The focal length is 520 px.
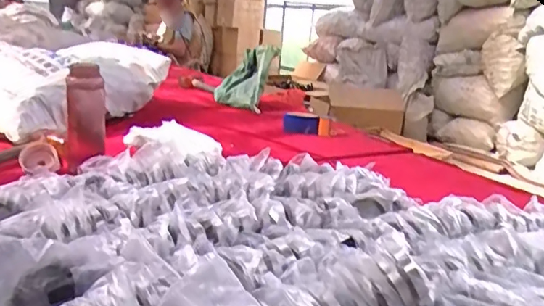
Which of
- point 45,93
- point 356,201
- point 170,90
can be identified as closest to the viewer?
point 356,201

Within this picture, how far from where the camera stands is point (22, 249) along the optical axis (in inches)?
23.01

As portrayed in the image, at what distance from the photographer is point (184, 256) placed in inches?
24.99

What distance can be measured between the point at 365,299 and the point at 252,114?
1.222 meters

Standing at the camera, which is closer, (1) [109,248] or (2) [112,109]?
(1) [109,248]

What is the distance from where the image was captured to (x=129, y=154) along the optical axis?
96.8 centimetres

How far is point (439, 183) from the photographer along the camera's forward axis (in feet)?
4.379

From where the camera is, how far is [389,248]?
606mm

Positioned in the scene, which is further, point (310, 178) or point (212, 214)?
point (310, 178)

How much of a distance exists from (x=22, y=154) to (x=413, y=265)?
2.846 feet

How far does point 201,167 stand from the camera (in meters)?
1.005

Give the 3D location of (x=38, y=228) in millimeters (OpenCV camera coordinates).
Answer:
(-311, 100, 696)

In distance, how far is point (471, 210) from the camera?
0.865m

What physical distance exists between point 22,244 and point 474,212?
0.672 m

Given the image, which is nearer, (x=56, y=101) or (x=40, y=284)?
(x=40, y=284)

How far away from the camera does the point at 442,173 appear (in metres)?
1.369

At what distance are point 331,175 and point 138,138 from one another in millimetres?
519

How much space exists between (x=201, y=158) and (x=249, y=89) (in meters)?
0.914

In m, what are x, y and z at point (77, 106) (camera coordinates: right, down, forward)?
(-0.411, -0.097, 1.104)

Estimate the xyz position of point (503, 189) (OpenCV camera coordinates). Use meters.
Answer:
(0.590, 0.093, 1.330)

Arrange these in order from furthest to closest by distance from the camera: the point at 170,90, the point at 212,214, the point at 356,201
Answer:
the point at 170,90
the point at 356,201
the point at 212,214

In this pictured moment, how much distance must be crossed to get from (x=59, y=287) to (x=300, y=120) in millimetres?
1070

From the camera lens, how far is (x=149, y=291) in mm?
565
